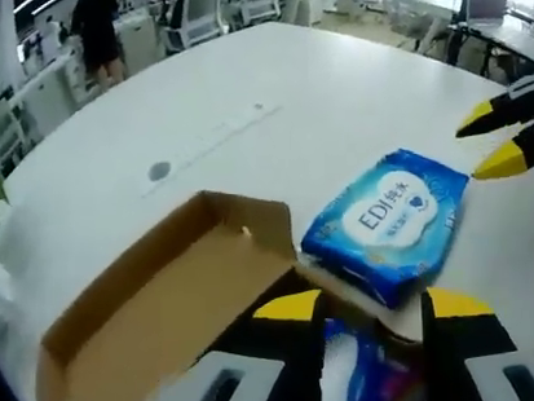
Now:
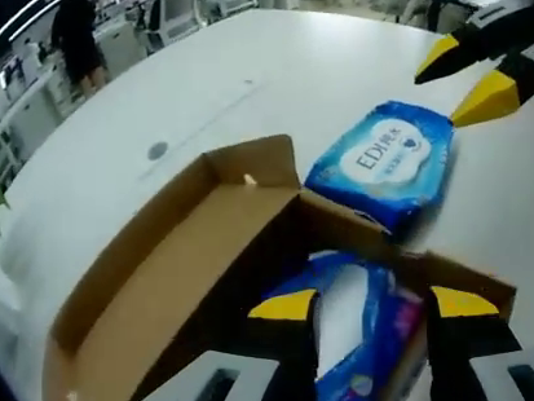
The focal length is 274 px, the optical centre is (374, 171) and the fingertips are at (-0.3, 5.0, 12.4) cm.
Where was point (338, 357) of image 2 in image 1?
out of view
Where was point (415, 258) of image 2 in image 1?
[405, 344]
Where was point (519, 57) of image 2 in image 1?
[533, 131]
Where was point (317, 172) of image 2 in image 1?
[317, 228]
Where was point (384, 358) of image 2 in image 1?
out of view
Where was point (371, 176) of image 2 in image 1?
[373, 237]
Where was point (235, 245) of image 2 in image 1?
[227, 309]
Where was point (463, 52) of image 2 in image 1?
[496, 117]
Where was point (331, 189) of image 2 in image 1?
[331, 250]
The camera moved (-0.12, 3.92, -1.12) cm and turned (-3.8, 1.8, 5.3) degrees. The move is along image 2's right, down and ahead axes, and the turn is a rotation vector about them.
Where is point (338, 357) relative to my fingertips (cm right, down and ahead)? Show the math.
Same point in image 1: out of view, so can't triangulate
Depth ~ 13.3 cm
Right of the camera ~ -2.1 cm
Down from the camera ~ 10.9 cm
From the fingertips = (right, down, depth) - fingertips = (-2.1, 10.9, 13.3) - (-0.3, 5.0, 12.4) = (-1.8, 5.9, 0.9) cm
Between the fingers? no
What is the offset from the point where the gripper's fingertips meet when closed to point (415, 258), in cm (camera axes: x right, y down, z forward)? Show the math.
Same point in image 1: (405, 344)
Lens distortion: too large to triangulate
Depth ~ 15.6 cm
Right of the camera ~ 2.4 cm
Down from the camera ~ 5.2 cm
From the fingertips = (right, down, depth) - fingertips = (2.4, 5.2, 15.6) - (-0.3, 5.0, 12.4) = (2.7, 0.2, 3.2) cm
Between the fingers? no
